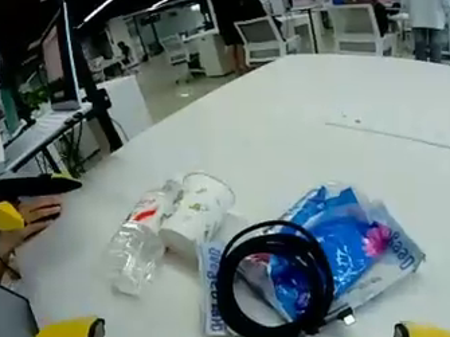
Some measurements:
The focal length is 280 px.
Question: If a scanner moves across this frame right to left, which of the white paper cup or the bottle near <135, 250> gets scanned earlier?
A) the white paper cup
B) the bottle
Answer: A)

Question: Imagine showing someone this image flipped left-to-right; which object would they see farther right, the white paper cup or the bottle near <135, 250>?
A) the white paper cup
B) the bottle
Answer: B)

